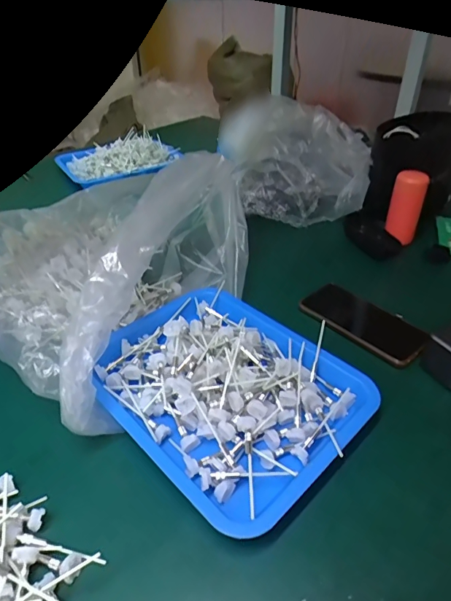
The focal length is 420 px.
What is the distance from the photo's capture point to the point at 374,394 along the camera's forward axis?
0.43 metres

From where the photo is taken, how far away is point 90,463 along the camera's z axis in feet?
1.36

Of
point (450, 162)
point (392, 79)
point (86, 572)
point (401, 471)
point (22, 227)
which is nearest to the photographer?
point (86, 572)

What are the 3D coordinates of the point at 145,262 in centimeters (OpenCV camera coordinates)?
(-9.5, -4.5, 49.7)

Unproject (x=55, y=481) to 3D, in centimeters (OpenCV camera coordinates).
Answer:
(-16.0, 17.1, 39.4)

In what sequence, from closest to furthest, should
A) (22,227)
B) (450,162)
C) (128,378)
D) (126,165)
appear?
(128,378), (22,227), (450,162), (126,165)

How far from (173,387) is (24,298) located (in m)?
0.26

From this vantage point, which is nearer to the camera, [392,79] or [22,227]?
[22,227]

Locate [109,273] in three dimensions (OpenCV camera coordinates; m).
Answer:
(-0.122, -0.028, 0.440)

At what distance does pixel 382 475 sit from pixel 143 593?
0.23 metres

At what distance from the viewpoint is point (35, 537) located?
0.34 m

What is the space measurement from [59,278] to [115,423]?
0.747ft

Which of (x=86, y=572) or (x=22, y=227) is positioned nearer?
(x=86, y=572)

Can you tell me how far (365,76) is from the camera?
78.20 inches

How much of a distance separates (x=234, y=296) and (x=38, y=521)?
340mm

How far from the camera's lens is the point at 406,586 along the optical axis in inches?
12.53

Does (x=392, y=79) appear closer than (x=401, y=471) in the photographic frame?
No

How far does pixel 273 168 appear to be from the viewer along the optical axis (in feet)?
2.57

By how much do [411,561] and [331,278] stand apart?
49.1 centimetres

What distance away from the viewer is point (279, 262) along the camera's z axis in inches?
31.85

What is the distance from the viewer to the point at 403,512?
0.37 m

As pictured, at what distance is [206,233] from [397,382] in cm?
35.4

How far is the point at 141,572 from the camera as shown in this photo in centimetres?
33.0
